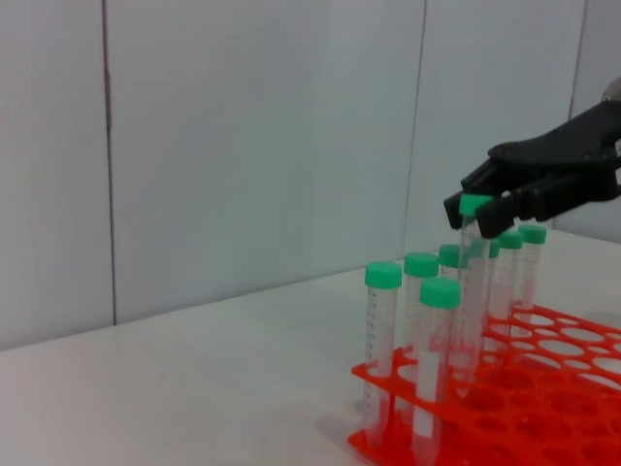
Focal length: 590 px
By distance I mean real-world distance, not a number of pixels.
Operator: Please estimate how far point (x=569, y=327) lies from point (x=586, y=364).
Robot: About 67 mm.
Operator: Is point (x=569, y=327) farther from the camera than point (x=586, y=364), or is it the other way around?
Robot: Point (x=569, y=327).
Operator: Please verify whether the lens is less than 300 mm from point (x=249, y=152). (yes/no)
Robot: No.
Operator: How far into the scene is point (x=356, y=389), counting from the camera?
Robot: About 436 mm.
